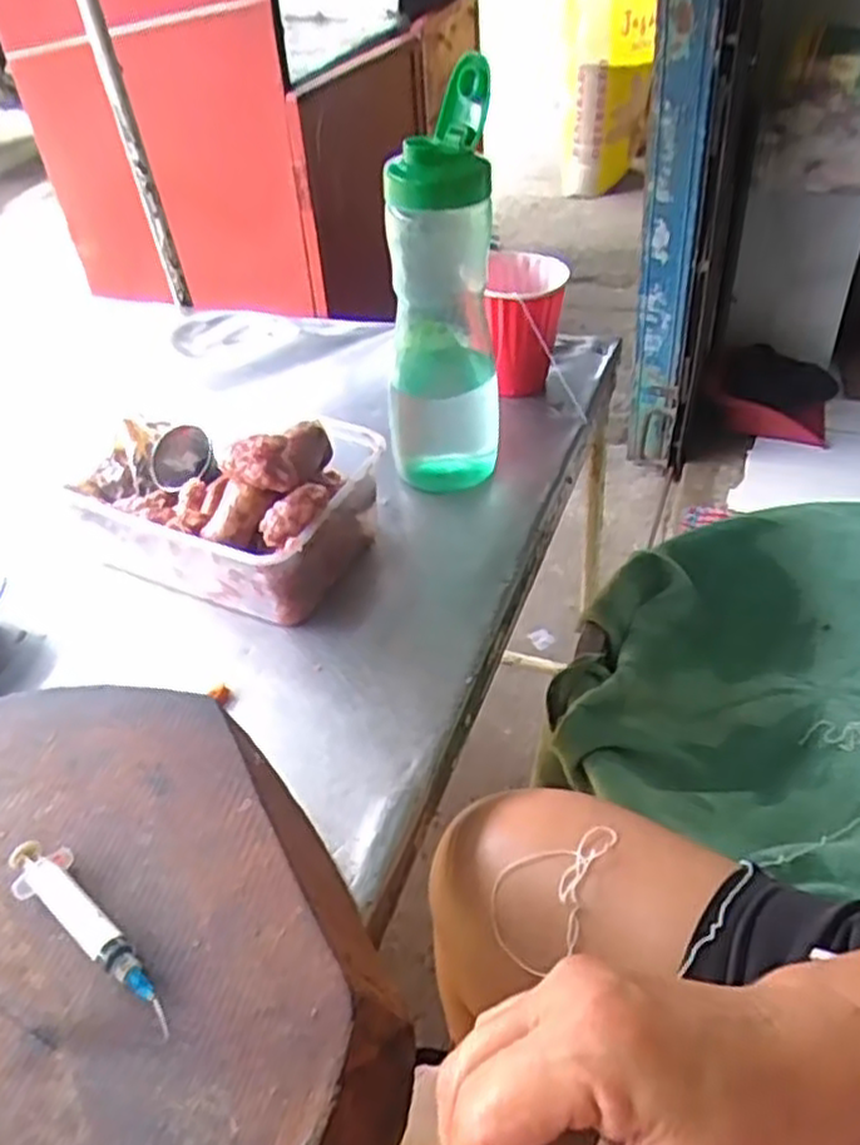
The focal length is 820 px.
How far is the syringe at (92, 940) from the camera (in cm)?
33.5
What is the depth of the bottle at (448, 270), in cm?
61.8
